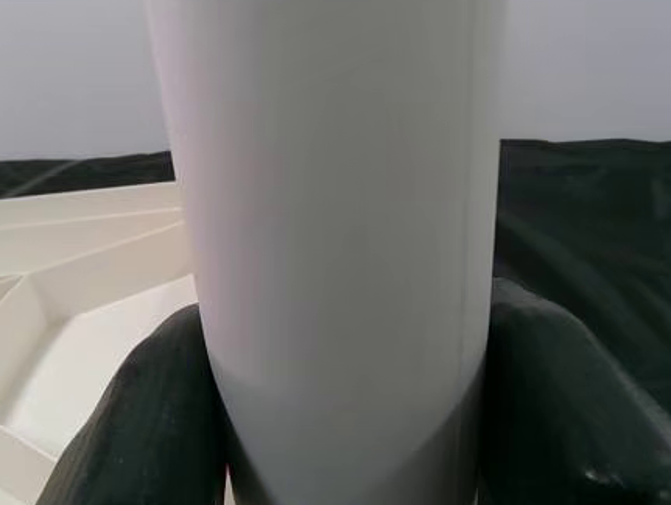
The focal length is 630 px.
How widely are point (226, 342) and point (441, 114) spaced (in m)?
0.033

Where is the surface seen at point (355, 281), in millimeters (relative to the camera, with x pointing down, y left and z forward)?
(3, -2, 63)

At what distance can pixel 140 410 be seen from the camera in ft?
0.215

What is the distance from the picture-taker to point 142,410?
2.58 inches

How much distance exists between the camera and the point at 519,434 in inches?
2.69

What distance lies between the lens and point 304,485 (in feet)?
0.235

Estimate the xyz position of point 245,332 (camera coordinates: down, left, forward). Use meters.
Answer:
(0.009, 0.010, 0.068)

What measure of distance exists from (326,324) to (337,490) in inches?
0.81

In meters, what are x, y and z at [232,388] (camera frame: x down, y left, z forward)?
(0.016, 0.012, 0.072)

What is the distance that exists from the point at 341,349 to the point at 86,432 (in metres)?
0.029

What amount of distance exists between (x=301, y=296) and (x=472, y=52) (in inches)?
1.14

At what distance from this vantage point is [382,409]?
2.66 inches

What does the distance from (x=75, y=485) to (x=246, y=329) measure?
23mm

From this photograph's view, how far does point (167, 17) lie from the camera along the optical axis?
0.200 feet

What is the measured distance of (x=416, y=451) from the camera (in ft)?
0.232

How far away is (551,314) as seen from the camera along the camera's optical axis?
75 mm

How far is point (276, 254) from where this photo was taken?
0.208 ft
